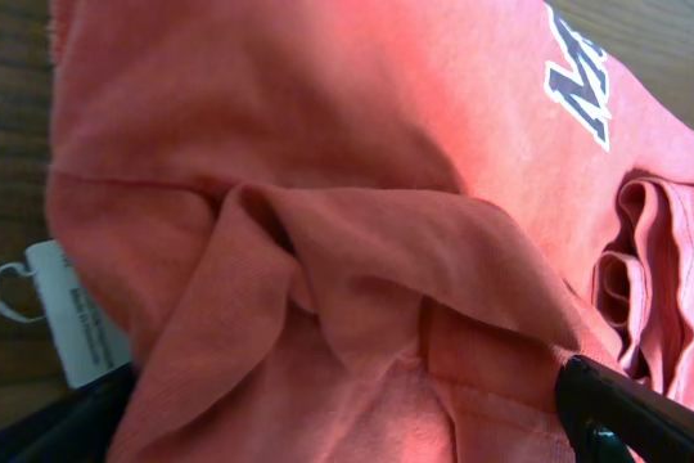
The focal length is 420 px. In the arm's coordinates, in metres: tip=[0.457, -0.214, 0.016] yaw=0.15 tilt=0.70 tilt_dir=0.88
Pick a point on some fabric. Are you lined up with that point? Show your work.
Fabric: at (390, 206)
Going straight down, the gripper lands at: (336, 370)
Gap right in the image ≈ 0.011 m
Gap up in the image ≈ 0.040 m
Image right, in the arm's axes = (cos(yaw), sin(yaw)) = (cos(0.15), sin(0.15)) = (0.989, 0.149)
Image up, in the arm's axes = (-sin(yaw), cos(yaw)) = (-0.149, 0.989)
Move = gap right × image right + gap up × image up = 0.011 × (0.989, 0.149) + 0.040 × (-0.149, 0.989) = (0.005, 0.041) m
New position = tip + move = (0.457, -0.214) + (0.005, 0.041) = (0.462, -0.173) m
Length of the move = √(0.005² + 0.041²) = 0.041 m
Lined up (within 0.02 m)? 0.041 ≥ 0.02, so no
